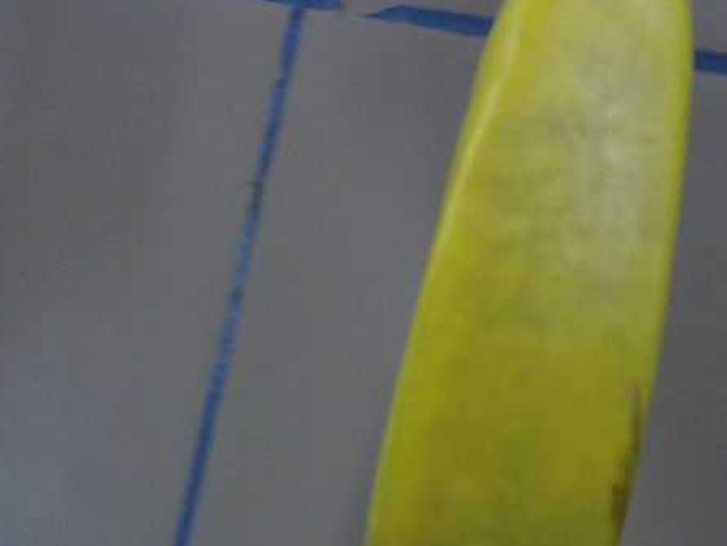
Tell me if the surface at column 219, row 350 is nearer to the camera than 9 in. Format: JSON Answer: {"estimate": false}
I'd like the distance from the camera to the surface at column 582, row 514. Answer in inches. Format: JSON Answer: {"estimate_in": 4}
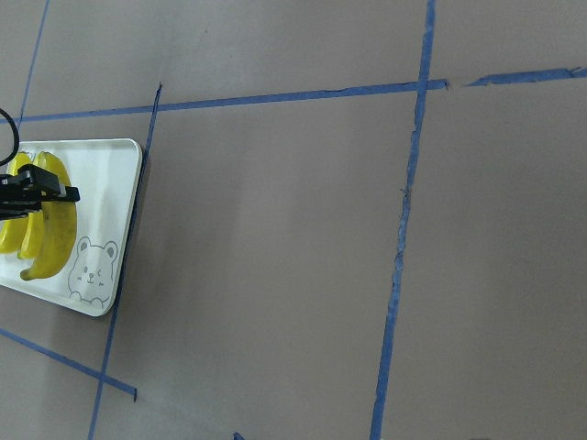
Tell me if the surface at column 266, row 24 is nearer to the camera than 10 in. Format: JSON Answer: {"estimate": false}
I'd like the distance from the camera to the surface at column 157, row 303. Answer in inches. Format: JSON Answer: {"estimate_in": 22}
